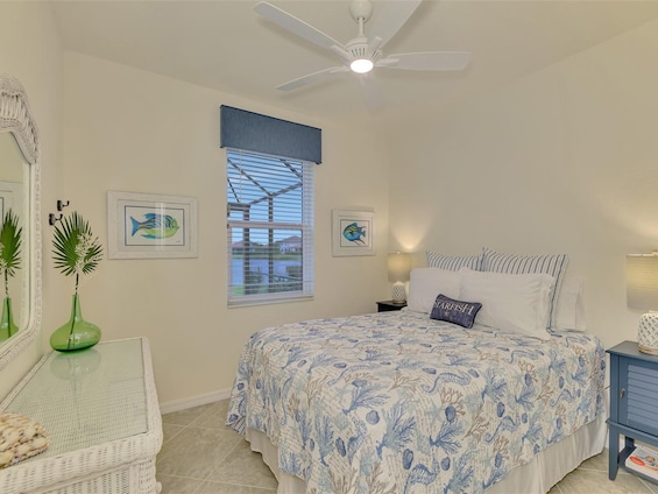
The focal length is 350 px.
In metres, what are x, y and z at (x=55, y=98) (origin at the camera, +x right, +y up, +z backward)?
(-1.69, 0.92, -2.26)

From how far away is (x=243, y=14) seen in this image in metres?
2.10

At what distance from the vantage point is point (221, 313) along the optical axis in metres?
3.17

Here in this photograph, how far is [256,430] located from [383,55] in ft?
8.53

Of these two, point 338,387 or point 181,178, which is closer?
point 338,387

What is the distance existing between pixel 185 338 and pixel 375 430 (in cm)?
224

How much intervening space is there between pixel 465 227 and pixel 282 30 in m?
2.23

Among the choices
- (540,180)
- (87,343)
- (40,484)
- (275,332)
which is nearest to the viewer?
(40,484)

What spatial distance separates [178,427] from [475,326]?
2277mm

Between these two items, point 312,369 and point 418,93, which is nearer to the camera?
point 312,369

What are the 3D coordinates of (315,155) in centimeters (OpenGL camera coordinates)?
(-14, 94, -363)

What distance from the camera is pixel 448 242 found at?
3427mm

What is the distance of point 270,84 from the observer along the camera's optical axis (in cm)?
296

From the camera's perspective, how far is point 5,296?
123cm

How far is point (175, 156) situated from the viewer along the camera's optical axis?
2962 mm

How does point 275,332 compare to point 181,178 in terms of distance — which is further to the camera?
point 181,178

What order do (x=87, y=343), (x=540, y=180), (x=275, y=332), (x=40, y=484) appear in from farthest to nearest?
(x=540, y=180) → (x=275, y=332) → (x=87, y=343) → (x=40, y=484)

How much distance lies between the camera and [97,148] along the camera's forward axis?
8.76 ft

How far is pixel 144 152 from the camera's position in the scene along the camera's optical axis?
2.84 meters

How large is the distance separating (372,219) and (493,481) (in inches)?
114

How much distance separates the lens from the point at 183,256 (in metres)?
2.98

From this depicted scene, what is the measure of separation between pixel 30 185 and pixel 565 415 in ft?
9.32

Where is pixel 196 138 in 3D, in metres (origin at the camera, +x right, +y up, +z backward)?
(-1.12, 0.93, -3.05)
